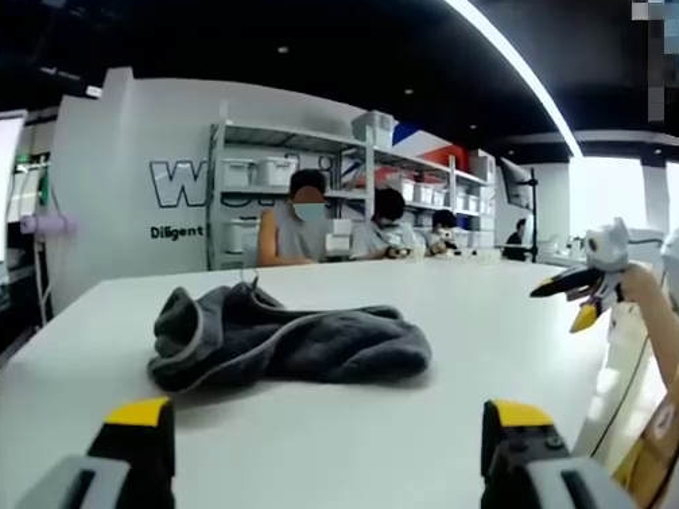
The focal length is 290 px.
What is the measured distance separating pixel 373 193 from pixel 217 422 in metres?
2.791

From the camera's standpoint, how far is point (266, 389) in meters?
0.288

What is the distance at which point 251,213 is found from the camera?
255.1cm

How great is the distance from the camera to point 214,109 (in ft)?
7.761

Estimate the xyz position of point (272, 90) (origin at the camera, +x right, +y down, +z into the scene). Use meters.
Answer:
(-0.733, -1.825, 2.722)

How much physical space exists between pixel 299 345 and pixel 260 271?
90.0cm

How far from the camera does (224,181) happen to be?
223.7 centimetres

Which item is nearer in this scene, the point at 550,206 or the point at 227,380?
the point at 227,380

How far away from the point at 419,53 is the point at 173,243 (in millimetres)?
3230

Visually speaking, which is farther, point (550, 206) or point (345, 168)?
point (550, 206)

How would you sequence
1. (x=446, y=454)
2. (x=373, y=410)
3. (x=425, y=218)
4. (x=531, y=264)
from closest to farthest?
(x=446, y=454)
(x=373, y=410)
(x=531, y=264)
(x=425, y=218)

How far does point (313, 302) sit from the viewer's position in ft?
2.259

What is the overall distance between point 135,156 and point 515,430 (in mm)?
2831

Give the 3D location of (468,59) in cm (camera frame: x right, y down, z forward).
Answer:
(150.4, -234.5, 253.4)

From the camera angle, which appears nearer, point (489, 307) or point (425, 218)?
point (489, 307)

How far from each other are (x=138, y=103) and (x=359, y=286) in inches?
105.47

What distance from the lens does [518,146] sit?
4.734 m

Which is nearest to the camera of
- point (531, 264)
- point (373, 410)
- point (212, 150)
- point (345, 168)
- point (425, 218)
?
point (373, 410)

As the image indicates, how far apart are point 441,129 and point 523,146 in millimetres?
2083

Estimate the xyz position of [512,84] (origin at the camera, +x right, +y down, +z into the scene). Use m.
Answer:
(2.338, -2.385, 2.831)

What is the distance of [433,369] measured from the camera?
337 millimetres

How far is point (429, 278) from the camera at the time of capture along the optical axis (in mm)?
1067

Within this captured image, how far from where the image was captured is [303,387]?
300 millimetres
